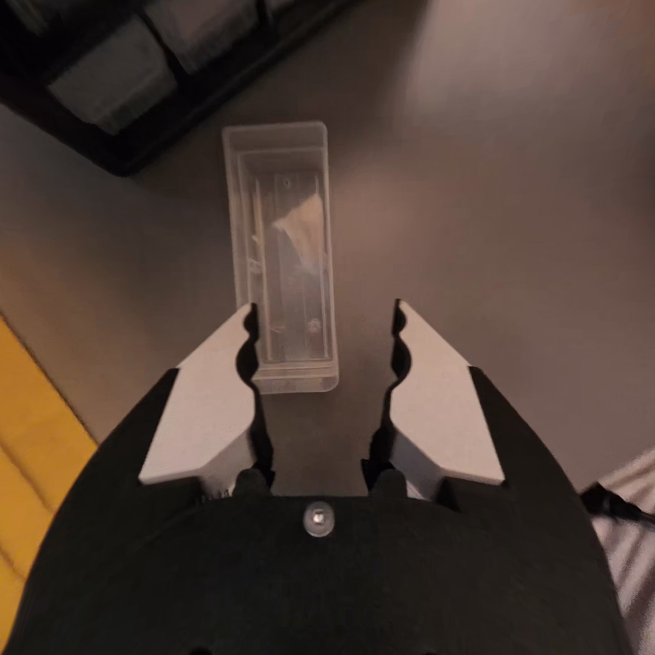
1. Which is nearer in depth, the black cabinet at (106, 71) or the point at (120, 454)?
point at (120, 454)
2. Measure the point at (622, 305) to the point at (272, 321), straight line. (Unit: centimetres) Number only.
24.2
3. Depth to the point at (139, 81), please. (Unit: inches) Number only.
5.6
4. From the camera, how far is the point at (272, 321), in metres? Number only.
0.194
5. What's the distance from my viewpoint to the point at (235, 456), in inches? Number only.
2.7
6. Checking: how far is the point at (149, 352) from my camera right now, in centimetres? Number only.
19.8
